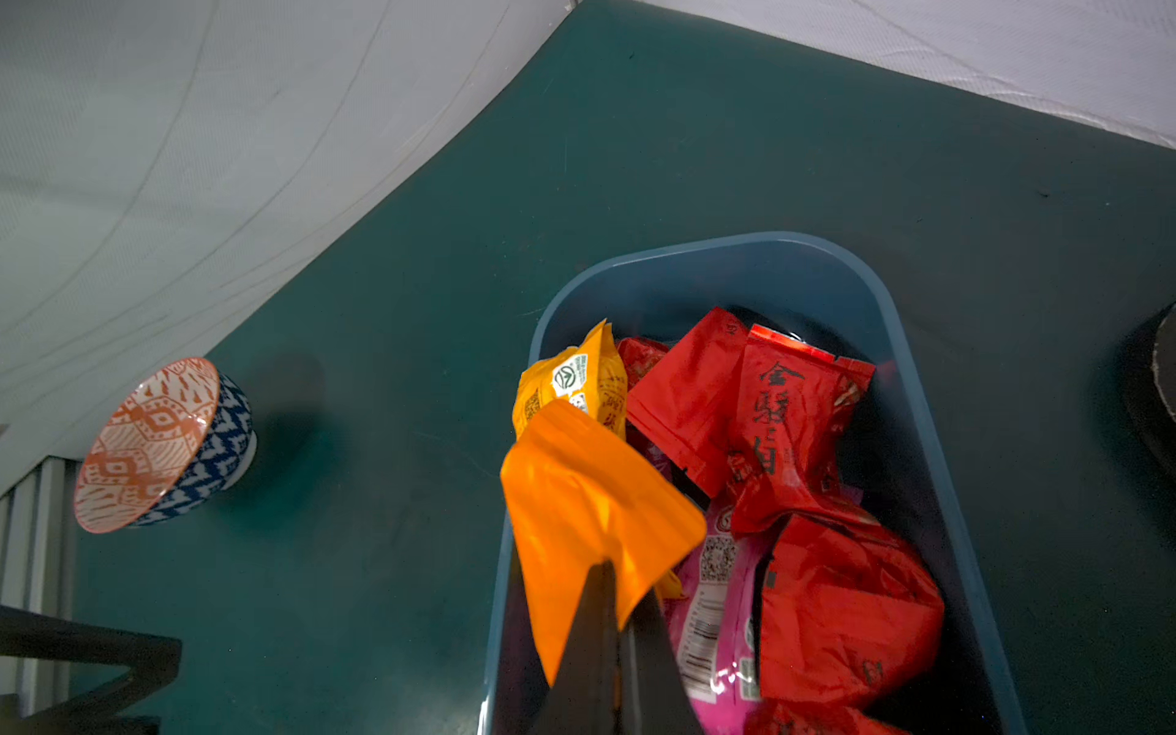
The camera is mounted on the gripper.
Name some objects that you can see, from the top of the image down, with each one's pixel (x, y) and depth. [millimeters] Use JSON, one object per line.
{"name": "blue plastic bin", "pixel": [811, 287], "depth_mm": 208}
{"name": "red tea packet", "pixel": [639, 355], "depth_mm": 227}
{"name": "yellow packet", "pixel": [591, 376], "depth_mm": 156}
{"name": "red tea packet", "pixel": [795, 399], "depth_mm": 169}
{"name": "red tea packet", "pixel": [684, 405], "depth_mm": 194}
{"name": "patterned ceramic bowl", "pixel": [185, 435], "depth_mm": 332}
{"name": "pink packet", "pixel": [635, 438], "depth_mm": 206}
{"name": "red tea packet", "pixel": [851, 614], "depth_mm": 133}
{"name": "pink packet", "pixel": [712, 633], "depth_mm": 145}

